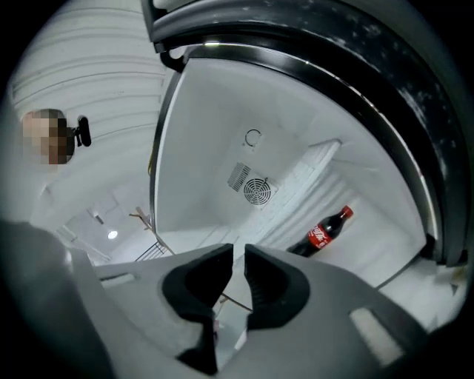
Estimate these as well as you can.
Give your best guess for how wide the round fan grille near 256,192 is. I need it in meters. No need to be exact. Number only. 0.09
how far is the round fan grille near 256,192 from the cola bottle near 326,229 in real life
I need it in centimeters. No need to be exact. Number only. 22
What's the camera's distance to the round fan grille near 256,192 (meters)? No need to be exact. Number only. 0.33
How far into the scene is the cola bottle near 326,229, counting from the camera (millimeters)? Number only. 231
